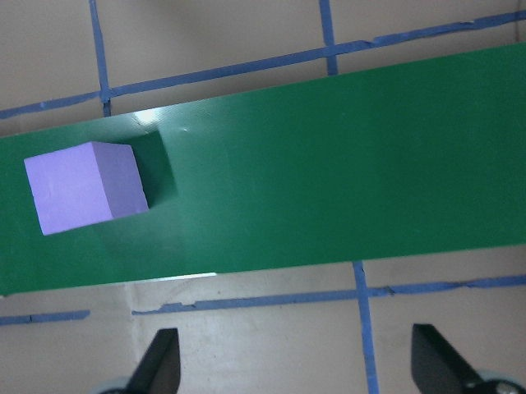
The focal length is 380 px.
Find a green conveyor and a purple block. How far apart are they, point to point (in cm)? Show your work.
Green conveyor: at (397, 160), depth ≈ 29.9 cm
Purple block: at (86, 184), depth ≈ 28.5 cm
Offset across the image ≈ 23.9 cm
Depth offset = 29.9 - 28.5 = 1.4 cm
Total distance = √(offset across the image² + depth offset²) = √(23.9² + 1.4²) = 23.9 cm
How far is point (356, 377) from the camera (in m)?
0.388
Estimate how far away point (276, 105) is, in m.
0.314
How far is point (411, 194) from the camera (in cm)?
29.7
